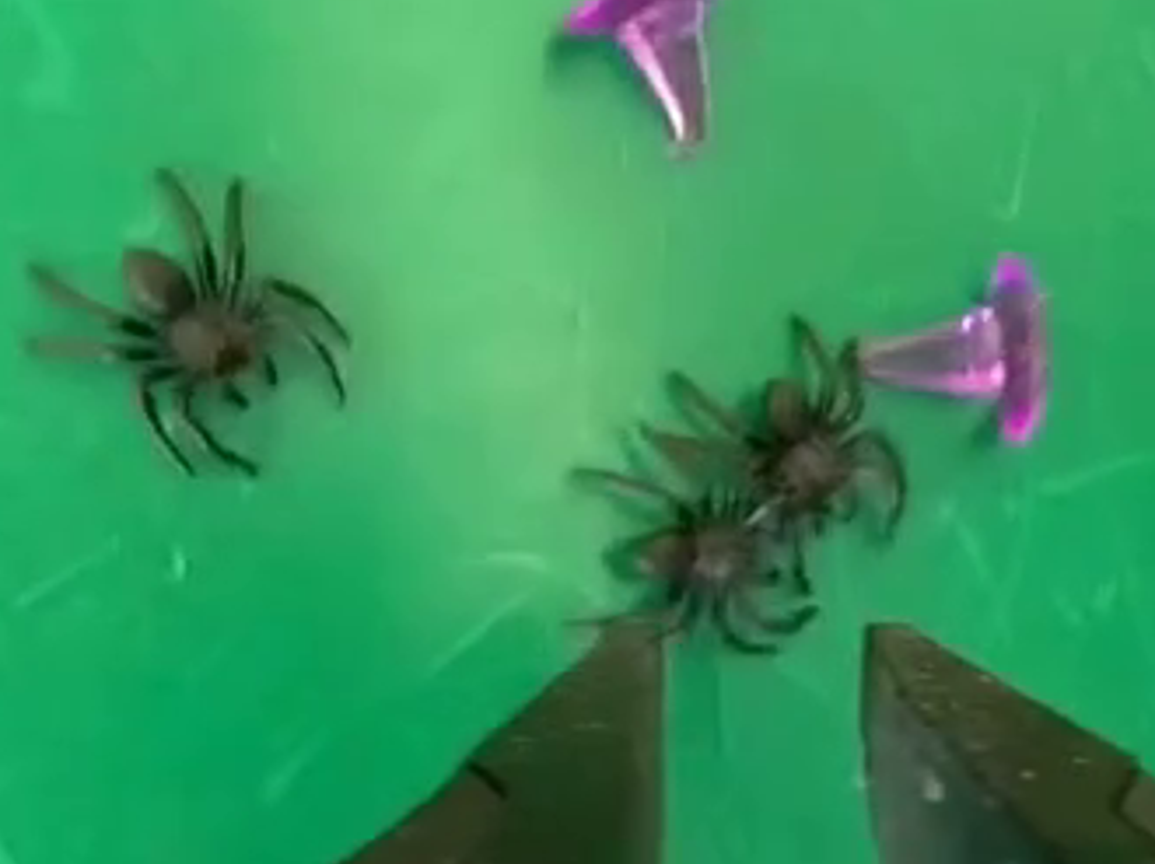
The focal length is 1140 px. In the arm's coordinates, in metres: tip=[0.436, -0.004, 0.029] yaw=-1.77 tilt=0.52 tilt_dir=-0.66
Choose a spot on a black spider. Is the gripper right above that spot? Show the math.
Black spider: at (705, 550)
Going straight down, the gripper lands at: (685, 654)
Offset right in the image ≈ 0.003 m
Offset up in the image ≈ 0.013 m
Image right, in the arm's axes = (cos(yaw), sin(yaw)) = (cos(-1.77), sin(-1.77)) = (-0.198, -0.980)
Image up, in the arm's axes = (-sin(yaw), cos(yaw)) = (0.980, -0.198)
Move = offset right * image right + offset up * image up = 0.003 * (-0.198, -0.980) + 0.013 * (0.980, -0.198) = (0.012, -0.006) m
Goal = tip + move = (0.436, -0.004) + (0.012, -0.006) = (0.448, -0.010) m
Length of the move = sqrt(0.012^2 + (-0.006)^2) = 0.013 m
Lined up (within 0.02 m)? 0.013 < 0.02, so yes
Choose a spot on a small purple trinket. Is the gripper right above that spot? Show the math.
Small purple trinket: at (978, 358)
Going straight down, the gripper lands at: (685, 654)
Offset right in the image ≈ 0.041 m
Offset up in the image ≈ 0.039 m
Image right, in the arm's axes = (cos(yaw), sin(yaw)) = (cos(-1.77), sin(-1.77)) = (-0.198, -0.980)
Image up, in the arm's axes = (-sin(yaw), cos(yaw)) = (0.980, -0.198)
Move = offset right * image right + offset up * image up = 0.041 * (-0.198, -0.980) + 0.039 * (0.980, -0.198) = (0.030, -0.048) m
Goal = tip + move = (0.436, -0.004) + (0.030, -0.048) = (0.466, -0.052) m
Length of the move = sqrt(0.030^2 + (-0.048)^2) = 0.057 m
Lined up (within 0.02 m)? 0.057 >= 0.02, so no
